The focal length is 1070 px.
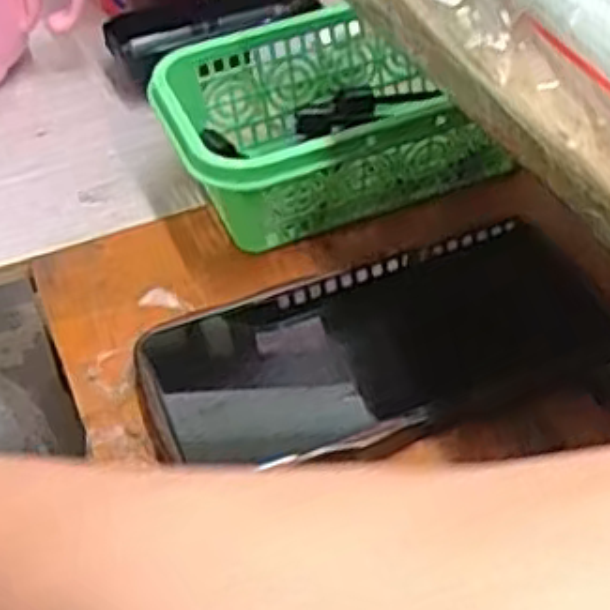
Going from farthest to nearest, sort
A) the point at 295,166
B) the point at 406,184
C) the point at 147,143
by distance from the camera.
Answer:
the point at 147,143, the point at 406,184, the point at 295,166

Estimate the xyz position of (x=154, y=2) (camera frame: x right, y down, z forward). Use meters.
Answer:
(-0.078, -0.156, 0.538)

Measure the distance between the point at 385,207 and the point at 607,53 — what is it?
18.5cm

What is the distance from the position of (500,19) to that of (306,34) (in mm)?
175

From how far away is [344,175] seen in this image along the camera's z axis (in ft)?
1.374

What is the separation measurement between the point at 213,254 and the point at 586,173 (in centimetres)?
20.9

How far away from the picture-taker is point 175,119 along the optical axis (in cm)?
40.8

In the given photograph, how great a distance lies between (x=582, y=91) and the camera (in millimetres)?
274

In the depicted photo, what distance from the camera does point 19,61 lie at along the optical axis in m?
0.536

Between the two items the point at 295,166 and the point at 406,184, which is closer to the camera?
the point at 295,166

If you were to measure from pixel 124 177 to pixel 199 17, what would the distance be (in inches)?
4.38

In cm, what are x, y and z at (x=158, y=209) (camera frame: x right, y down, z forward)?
(-6.5, -4.3, 47.3)

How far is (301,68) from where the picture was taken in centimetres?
47.1

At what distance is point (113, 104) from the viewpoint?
52.0 centimetres

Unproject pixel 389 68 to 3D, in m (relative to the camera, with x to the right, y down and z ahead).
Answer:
(0.039, -0.109, 0.485)

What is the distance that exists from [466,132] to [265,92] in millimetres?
96

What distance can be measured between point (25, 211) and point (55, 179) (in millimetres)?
23

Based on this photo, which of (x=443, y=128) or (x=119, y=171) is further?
(x=119, y=171)

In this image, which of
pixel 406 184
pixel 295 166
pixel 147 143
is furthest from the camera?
pixel 147 143

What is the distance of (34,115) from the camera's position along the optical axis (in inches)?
20.52

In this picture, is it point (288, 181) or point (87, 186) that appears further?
point (87, 186)

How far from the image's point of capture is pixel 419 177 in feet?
1.455

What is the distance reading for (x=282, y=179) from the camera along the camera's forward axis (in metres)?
0.402
